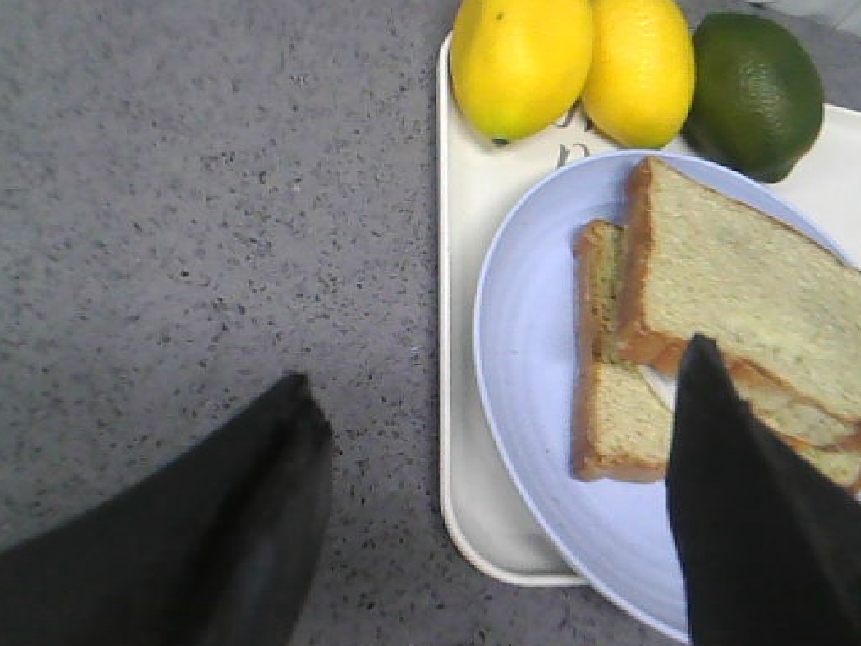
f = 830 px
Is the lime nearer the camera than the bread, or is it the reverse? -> Out of the lime and the bread, closest to the camera is the bread.
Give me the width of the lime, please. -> Measured across, the lime comes to 65 mm.
